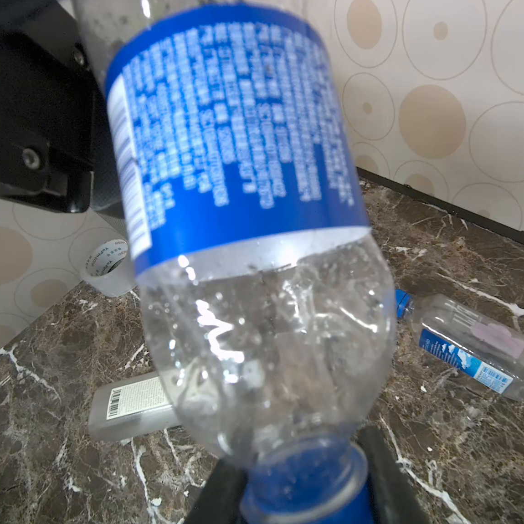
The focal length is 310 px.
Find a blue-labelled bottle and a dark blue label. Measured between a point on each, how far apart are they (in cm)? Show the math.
Blue-labelled bottle: at (254, 95), depth ≈ 6.5 cm
Dark blue label: at (236, 163), depth ≈ 6.3 cm
Gap in the image plane ≈ 1.5 cm
Depth gap = 6.5 - 6.3 = 0.2 cm
Total distance = √(gap in the image plane² + depth gap²) = √(1.5² + 0.2²) = 1.5 cm
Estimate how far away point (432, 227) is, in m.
0.468
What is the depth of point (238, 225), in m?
0.062
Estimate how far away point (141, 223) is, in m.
0.067
